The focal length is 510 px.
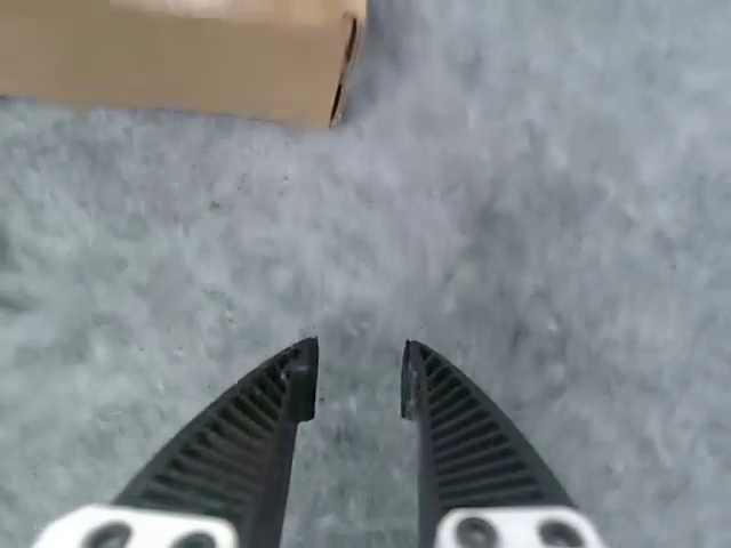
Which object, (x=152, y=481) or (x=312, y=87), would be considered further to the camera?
(x=312, y=87)

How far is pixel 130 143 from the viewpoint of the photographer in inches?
6.46

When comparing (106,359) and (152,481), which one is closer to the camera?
(152,481)

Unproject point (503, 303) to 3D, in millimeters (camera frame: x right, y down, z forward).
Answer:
(42, 9, 170)

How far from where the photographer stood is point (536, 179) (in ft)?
0.607

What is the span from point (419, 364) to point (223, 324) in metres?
0.066

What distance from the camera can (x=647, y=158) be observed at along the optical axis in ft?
0.644

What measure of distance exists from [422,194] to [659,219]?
90 millimetres

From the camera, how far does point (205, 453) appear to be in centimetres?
9.0

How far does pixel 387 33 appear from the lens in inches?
7.57

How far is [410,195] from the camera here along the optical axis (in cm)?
17.5

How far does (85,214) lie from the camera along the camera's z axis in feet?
0.513

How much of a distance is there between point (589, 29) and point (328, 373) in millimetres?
176

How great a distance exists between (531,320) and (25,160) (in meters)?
0.166

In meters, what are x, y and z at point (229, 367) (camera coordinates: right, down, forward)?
(-0.043, 0.027, 0.152)

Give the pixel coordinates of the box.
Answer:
(173, 67)

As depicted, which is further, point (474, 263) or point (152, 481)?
point (474, 263)

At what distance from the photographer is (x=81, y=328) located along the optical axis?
148 mm
